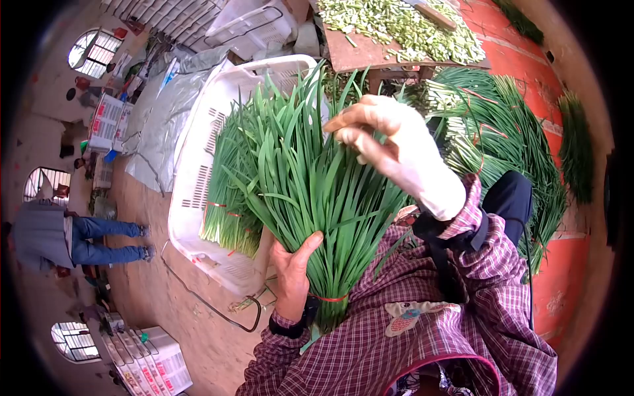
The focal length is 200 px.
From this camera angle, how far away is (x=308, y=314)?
13.51 inches

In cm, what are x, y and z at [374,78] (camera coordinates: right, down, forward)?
(20.9, -40.5, 56.2)

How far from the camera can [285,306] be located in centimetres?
29.3

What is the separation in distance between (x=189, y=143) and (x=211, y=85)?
243 mm

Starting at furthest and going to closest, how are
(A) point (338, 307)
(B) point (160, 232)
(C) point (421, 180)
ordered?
(B) point (160, 232) > (A) point (338, 307) > (C) point (421, 180)

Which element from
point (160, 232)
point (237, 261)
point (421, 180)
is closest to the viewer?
point (421, 180)

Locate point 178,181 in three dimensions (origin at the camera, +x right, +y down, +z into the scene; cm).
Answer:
(-49.8, -6.9, 63.9)

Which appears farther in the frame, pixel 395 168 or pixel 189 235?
pixel 189 235

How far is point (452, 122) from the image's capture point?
0.475 m

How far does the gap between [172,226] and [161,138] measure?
0.385 meters

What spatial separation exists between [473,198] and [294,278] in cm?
26.7

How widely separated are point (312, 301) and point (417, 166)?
307 millimetres

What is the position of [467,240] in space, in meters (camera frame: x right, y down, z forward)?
(0.177, 0.045, 0.175)

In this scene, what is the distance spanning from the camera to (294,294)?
0.965ft

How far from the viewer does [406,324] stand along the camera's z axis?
0.211 m

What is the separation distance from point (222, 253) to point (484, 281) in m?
0.739

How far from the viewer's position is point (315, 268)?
32.2cm

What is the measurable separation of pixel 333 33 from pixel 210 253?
0.784m

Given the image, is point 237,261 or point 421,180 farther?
point 237,261

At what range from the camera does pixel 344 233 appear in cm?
31.0

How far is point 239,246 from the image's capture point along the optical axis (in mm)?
701

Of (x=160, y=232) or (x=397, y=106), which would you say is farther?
(x=160, y=232)

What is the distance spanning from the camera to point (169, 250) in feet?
3.826
